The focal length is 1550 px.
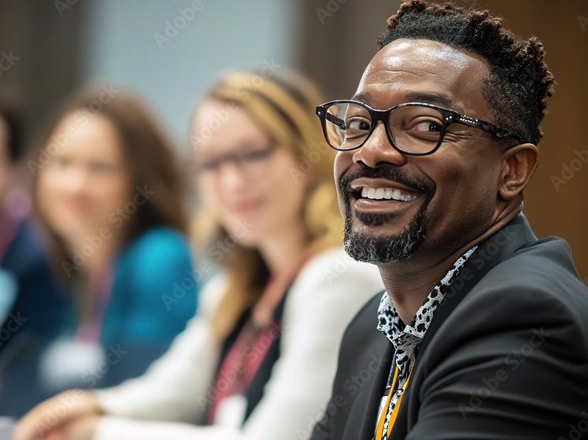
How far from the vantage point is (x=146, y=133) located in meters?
5.26

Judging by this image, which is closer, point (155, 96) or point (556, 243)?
point (556, 243)

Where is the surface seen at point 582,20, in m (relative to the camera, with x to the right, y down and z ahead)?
(0.93, -0.65, 4.99)

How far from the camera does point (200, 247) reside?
5.06 meters

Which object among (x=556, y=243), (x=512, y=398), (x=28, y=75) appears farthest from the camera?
(x=28, y=75)

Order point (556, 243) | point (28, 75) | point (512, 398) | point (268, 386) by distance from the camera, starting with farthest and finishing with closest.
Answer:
1. point (28, 75)
2. point (268, 386)
3. point (556, 243)
4. point (512, 398)

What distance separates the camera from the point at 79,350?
5248mm

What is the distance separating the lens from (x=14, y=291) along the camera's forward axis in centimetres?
542

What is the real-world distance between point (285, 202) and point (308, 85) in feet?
1.50

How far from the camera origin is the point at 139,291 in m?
5.12

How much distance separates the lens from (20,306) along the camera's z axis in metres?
5.38

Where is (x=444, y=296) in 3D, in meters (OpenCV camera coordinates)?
(0.22, 0.11, 2.22)

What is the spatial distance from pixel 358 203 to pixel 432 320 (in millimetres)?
244

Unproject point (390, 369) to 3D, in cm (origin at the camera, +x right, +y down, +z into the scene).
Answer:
(15, 24, 243)

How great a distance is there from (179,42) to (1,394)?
4.44ft

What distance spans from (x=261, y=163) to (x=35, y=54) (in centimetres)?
128

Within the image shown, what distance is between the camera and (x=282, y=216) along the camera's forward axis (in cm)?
472

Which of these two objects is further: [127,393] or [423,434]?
[127,393]

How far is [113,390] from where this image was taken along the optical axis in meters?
5.10

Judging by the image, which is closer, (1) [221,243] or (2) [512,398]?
(2) [512,398]

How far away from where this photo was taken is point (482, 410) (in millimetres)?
1771

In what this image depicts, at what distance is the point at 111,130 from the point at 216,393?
1021mm

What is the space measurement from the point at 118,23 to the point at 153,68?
268 millimetres
